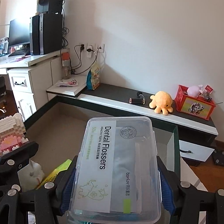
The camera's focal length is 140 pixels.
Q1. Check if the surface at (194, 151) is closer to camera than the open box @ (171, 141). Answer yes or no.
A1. No

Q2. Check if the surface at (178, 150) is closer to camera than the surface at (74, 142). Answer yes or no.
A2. Yes

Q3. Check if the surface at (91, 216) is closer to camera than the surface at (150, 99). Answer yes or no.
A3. Yes

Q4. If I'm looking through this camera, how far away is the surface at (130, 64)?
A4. ~45.7 inches

